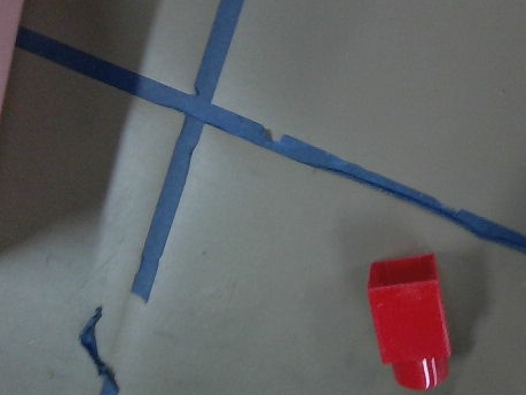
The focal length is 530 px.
Input: What's the depth of the red block in this frame?
(A) 103 mm
(B) 226 mm
Output: B
Input: how long is the red block actually, not in the image
(A) 60 mm
(B) 29 mm
Output: A
Input: Judging by the image, how wide do you think the red block is?
(A) 62 mm
(B) 15 mm
(C) 30 mm
Output: C
